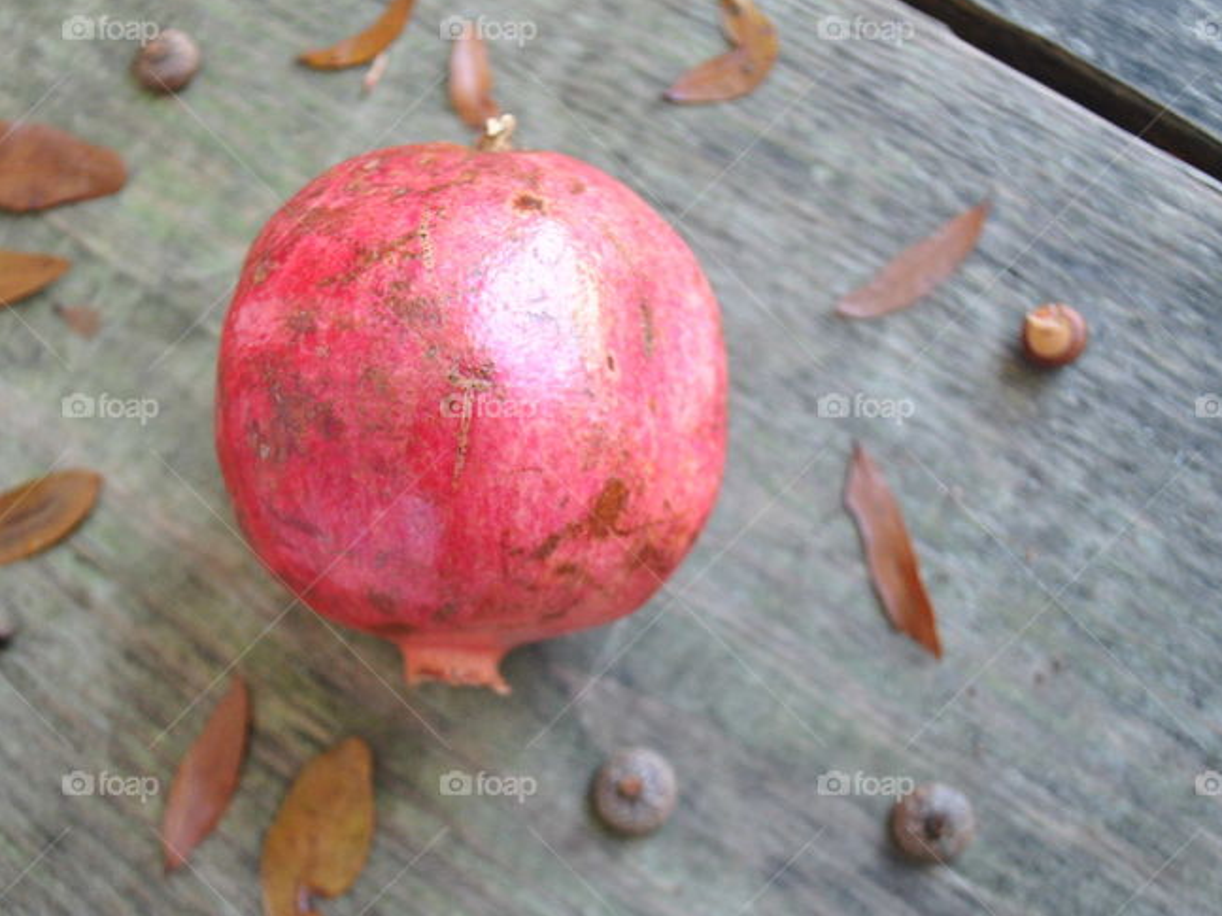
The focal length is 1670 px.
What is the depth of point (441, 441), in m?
0.272
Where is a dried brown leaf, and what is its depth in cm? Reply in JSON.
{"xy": [8, 167], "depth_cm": 37.8}
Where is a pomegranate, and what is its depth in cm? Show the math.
Pixel: (473, 397)
Endpoints: (433, 142), (507, 686)
Size in the image = sqrt((507 - 433)^2 + (686 - 142)^2) = 549 px
Actual size ≈ 9.2 cm
Depth = focal length * actual size / size in the image = 1670 * 9.2 / 549 = 28.0 cm
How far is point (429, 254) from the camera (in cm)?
27.7
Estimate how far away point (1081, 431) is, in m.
0.361
